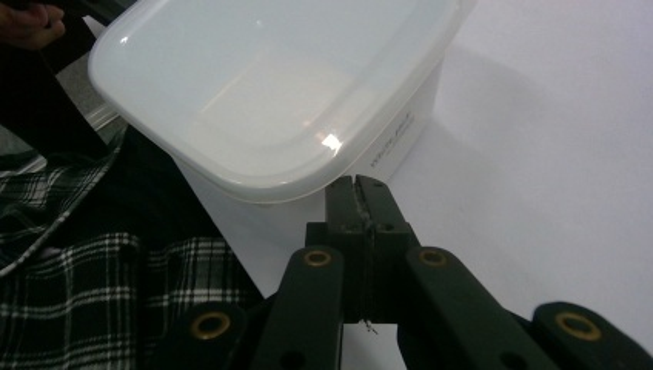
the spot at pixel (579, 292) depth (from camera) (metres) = 0.12
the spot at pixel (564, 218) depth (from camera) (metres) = 0.14
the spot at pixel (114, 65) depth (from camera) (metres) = 0.13
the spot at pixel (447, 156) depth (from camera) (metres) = 0.16
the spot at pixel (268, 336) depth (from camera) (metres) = 0.05
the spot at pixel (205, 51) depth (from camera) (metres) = 0.13
